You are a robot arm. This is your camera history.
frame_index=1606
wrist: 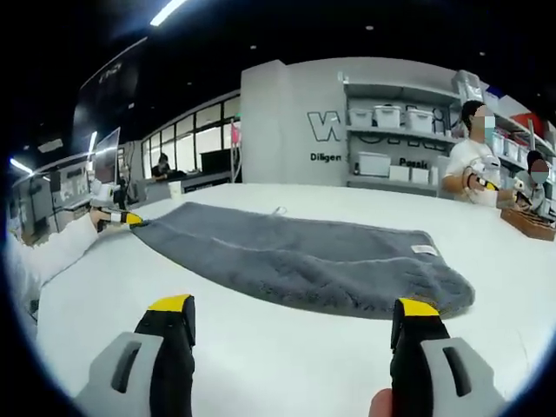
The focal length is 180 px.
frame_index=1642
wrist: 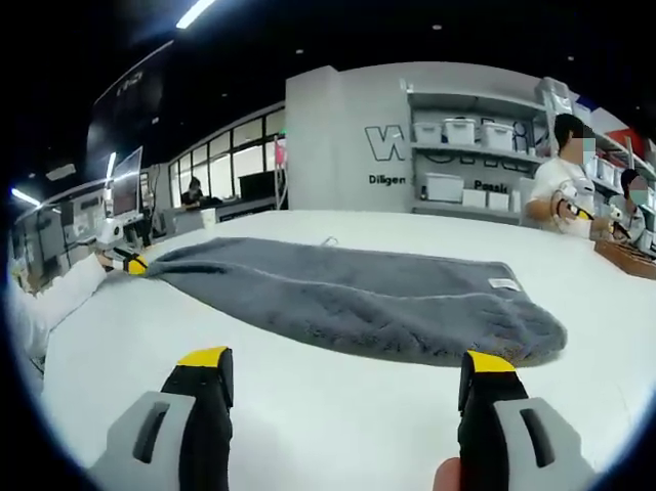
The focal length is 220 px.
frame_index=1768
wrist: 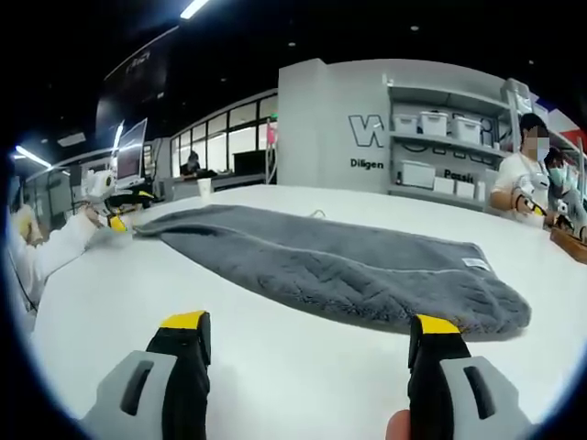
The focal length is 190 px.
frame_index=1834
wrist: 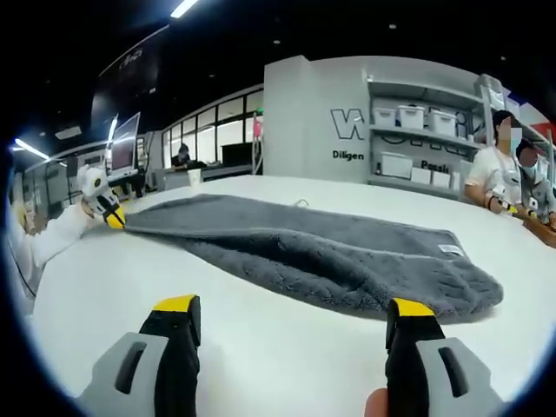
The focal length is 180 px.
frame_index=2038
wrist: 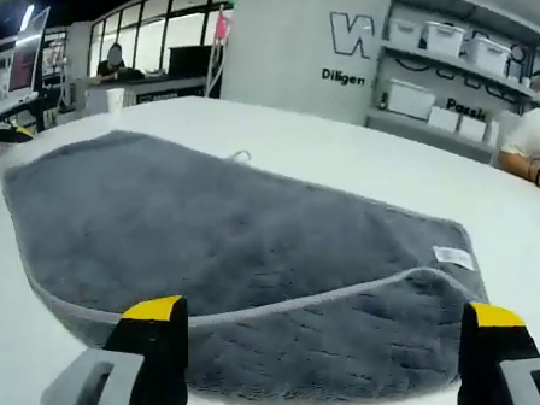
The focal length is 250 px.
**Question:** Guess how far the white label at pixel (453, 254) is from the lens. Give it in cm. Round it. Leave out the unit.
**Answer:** 23

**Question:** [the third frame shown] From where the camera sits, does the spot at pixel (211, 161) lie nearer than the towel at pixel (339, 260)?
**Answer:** No

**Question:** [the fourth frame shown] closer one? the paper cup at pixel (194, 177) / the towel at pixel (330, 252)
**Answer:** towel

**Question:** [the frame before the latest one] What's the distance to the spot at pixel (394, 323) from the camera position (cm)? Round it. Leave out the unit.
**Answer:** 7

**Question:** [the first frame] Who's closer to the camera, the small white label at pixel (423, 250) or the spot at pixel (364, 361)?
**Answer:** spot at pixel (364, 361)

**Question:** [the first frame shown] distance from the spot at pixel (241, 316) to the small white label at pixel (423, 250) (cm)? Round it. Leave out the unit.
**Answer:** 30

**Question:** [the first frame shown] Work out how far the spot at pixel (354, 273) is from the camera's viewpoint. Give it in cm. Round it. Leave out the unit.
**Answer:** 22

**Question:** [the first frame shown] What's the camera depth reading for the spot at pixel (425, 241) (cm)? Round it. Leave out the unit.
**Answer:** 28

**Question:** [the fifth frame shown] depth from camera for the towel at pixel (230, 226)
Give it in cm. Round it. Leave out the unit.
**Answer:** 26

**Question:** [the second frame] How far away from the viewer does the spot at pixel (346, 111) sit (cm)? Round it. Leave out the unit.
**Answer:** 237

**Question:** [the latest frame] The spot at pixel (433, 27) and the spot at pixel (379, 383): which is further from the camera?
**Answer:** spot at pixel (433, 27)

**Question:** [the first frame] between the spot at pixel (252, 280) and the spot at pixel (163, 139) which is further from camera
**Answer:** spot at pixel (163, 139)

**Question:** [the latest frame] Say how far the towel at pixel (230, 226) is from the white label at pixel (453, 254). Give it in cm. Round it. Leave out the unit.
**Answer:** 25

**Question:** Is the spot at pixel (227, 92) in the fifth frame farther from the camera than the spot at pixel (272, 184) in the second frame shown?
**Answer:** No

